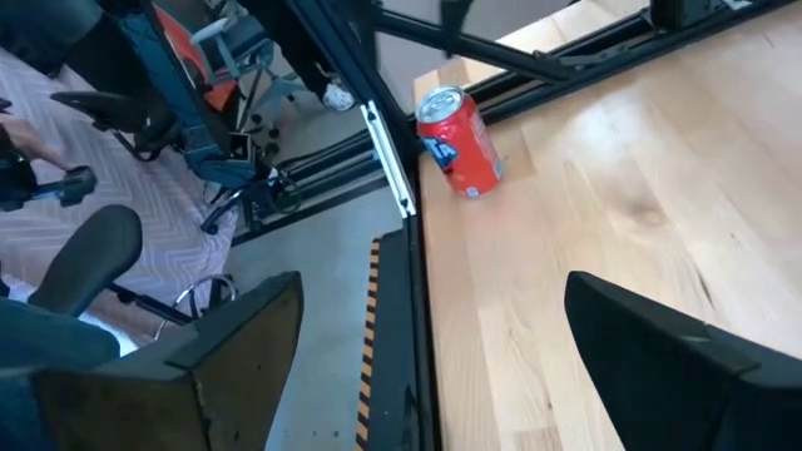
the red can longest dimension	12.7 cm
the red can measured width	6.1 cm
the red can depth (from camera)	41.4 cm
